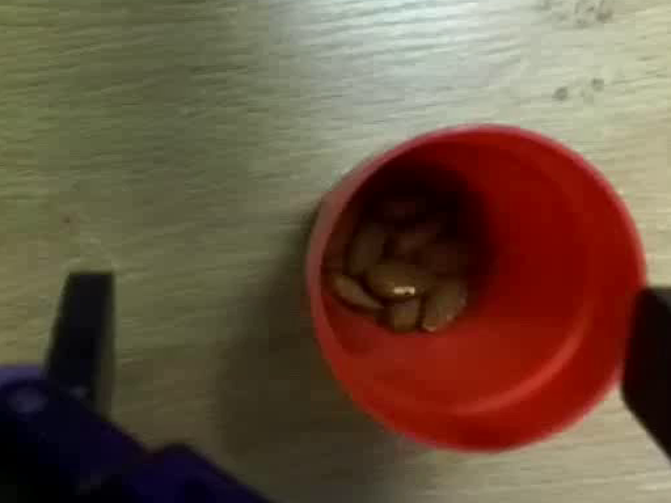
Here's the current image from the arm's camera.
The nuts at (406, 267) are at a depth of 305 mm.
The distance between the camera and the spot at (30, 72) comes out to 319 mm.
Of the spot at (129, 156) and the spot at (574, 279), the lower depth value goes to the spot at (574, 279).
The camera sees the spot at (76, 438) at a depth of 106 mm.
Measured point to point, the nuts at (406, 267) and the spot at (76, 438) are 206 mm apart.
